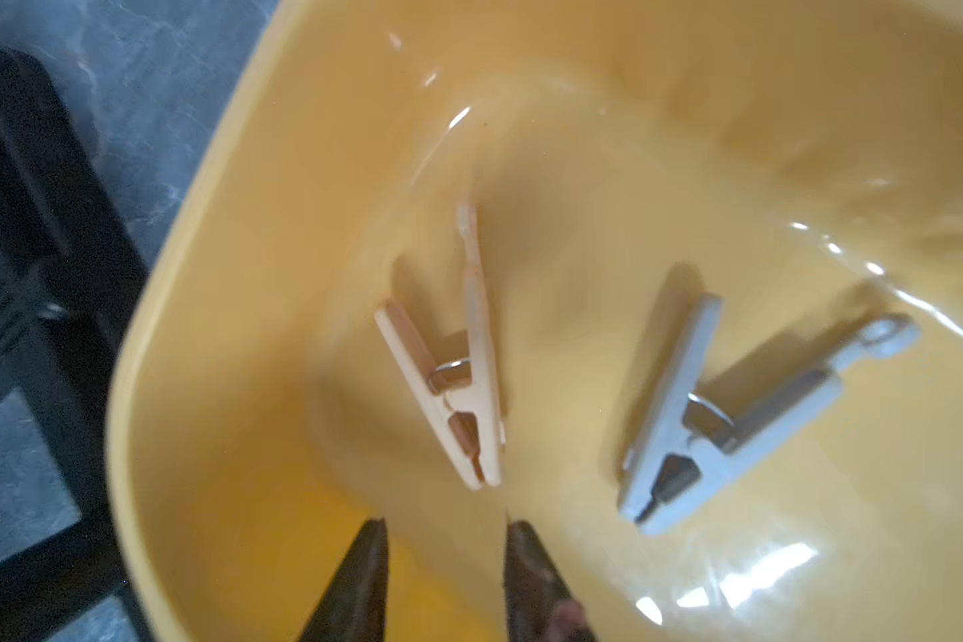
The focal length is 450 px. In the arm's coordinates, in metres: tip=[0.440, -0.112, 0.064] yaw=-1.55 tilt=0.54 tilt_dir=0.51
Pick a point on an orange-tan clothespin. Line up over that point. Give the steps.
Orange-tan clothespin: pixel (458, 384)
Where the gripper would land: (488, 475)
Gap right in the picture ≈ -0.010 m
Gap up in the picture ≈ 0.023 m
Picture right, in the arm's axes = (cos(yaw), sin(yaw)) = (cos(-1.55), sin(-1.55)) = (0.021, -1.000)
Picture up, in the arm's axes = (-sin(yaw), cos(yaw)) = (1.000, 0.021)
Move = gap right × picture right + gap up × picture up = -0.010 × (0.021, -1.000) + 0.023 × (1.000, 0.021) = (0.023, 0.010) m
New position = tip + move = (0.440, -0.112) + (0.023, 0.010) = (0.463, -0.102) m
Distance to move = √(0.023² + 0.010²) = 0.025 m
Lined up to begin with (within 0.02 m)? 0.025 ≥ 0.02, so no
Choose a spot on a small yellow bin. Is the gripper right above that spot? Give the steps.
Small yellow bin: pixel (165, 299)
Where the gripper would land: (488, 475)
Gap right in the picture ≈ -0.064 m
Gap up in the picture ≈ 0.047 m
Picture right, in the arm's axes = (cos(yaw), sin(yaw)) = (cos(-1.55), sin(-1.55)) = (0.021, -1.000)
Picture up, in the arm's axes = (-sin(yaw), cos(yaw)) = (1.000, 0.021)
Move = gap right × picture right + gap up × picture up = -0.064 × (0.021, -1.000) + 0.047 × (1.000, 0.021) = (0.046, 0.065) m
New position = tip + move = (0.440, -0.112) + (0.046, 0.065) = (0.486, -0.047) m
Distance to move = √(0.046² + 0.065²) = 0.080 m
Lined up (within 0.02 m)? 0.080 ≥ 0.02, so no
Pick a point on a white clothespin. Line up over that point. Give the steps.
White clothespin: pixel (729, 417)
Where the gripper would land: (488, 475)
Gap right in the picture ≈ 0.064 m
Gap up in the picture ≈ 0.019 m
Picture right, in the arm's axes = (cos(yaw), sin(yaw)) = (cos(-1.55), sin(-1.55)) = (0.021, -1.000)
Picture up, in the arm's axes = (-sin(yaw), cos(yaw)) = (1.000, 0.021)
Move = gap right × picture right + gap up × picture up = 0.064 × (0.021, -1.000) + 0.019 × (1.000, 0.021) = (0.020, -0.064) m
New position = tip + move = (0.440, -0.112) + (0.020, -0.064) = (0.460, -0.176) m
Distance to move = √(0.020² + (-0.064)²) = 0.067 m
Lined up to begin with (within 0.02 m)? 0.067 ≥ 0.02, so no
